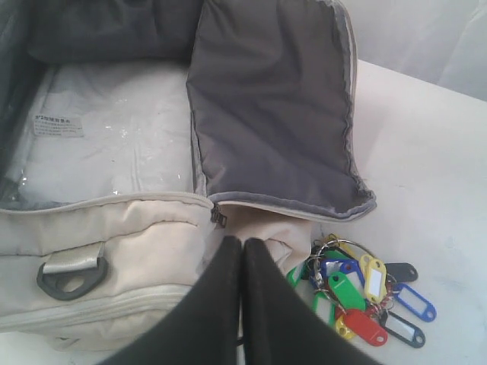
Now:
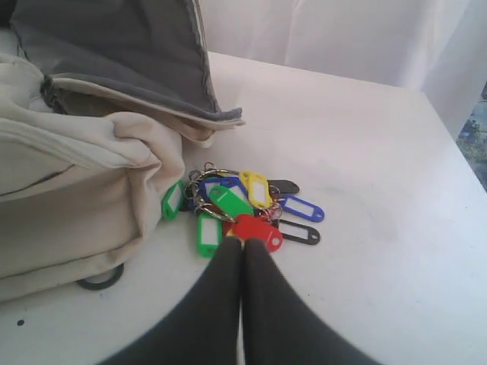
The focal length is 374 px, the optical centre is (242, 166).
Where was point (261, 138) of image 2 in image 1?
[391, 198]
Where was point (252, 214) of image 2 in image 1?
[363, 309]
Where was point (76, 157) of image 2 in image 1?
hidden
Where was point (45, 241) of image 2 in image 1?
hidden
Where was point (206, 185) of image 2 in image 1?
[327, 264]
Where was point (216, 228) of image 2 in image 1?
[329, 309]
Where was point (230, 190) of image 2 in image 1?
[348, 277]
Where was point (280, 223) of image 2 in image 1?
[389, 316]
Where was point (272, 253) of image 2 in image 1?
[374, 347]
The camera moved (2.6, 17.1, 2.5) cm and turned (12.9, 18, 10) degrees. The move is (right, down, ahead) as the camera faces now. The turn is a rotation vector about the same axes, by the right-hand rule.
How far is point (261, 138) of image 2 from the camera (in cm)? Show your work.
In image 1: (391, 198)
Lens distortion: small
Corrected for the turn = (391, 198) rotated by (-12.9, -18, -10) degrees = (280, 265)
Shift in y = 265 - 138 = 127 px
Pixels from centre = 265 - 166 = 99 px
Depth = (focal length · move down - pixels from centre · move ahead) / shift = (374 · 17.1 - 99 · 2.5) / 127 = (6395.4 - 247.5) / 127 = 6147.9 / 127 = 48.4 cm
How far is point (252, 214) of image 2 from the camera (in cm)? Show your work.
In image 1: (363, 309)
Lens distortion: small
Corrected for the turn = (363, 309) rotated by (-12.9, -18, -10) degrees = (279, 388)
Shift in y = 388 - 214 = 174 px
Pixels from centre = 388 - 166 = 222 px
Depth = (focal length · move down - pixels from centre · move ahead) / shift = (374 · 17.1 - 222 · 2.5) / 174 = (6395.4 - 555) / 174 = 5840.4 / 174 = 33.6 cm
